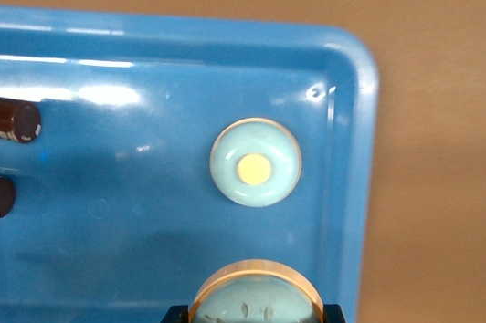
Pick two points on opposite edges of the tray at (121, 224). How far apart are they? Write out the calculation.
Physical span ≈ 26.0 cm
Edge pixels: (17, 195), (366, 195)
Span in pixels = 366 − 17 = 349 px
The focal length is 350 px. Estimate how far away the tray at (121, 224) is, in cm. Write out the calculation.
Depth = focal length × physical span / span in pixels = 350 × 26.0 / 349 = 26.1 cm
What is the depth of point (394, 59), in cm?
25.7
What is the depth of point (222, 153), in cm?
23.2
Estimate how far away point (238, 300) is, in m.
0.14
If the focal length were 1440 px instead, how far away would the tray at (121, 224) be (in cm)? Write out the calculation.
Depth = focal length × physical span / span in pixels = 1440 × 26.0 / 349 = 107.3 cm
